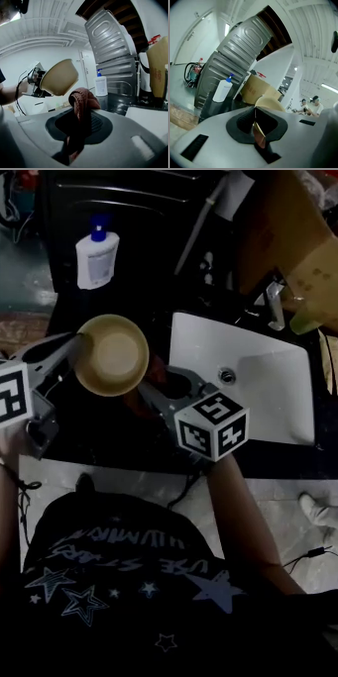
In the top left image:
The brown cloth at column 82, row 98 is how far from the camera?
The brown cloth at column 82, row 98 sits about 9 cm away.
Which object, the spot at pixel column 63, row 99 or the spot at pixel column 89, row 51, has more distance to the camera?
That's the spot at pixel column 89, row 51.
Estimate depth: the spot at pixel column 65, row 88.
Roughly 11 cm.
What distance separates the spot at pixel column 97, row 63 from the camera?
It's about 70 cm away.
What is the depth separation between the spot at pixel column 122, row 59 and the spot at pixel column 94, row 62, the farther of the two?
Approximately 232 cm.
So is the spot at pixel column 63, row 46 further from the camera than 100 cm, would you say? True or false?
True.
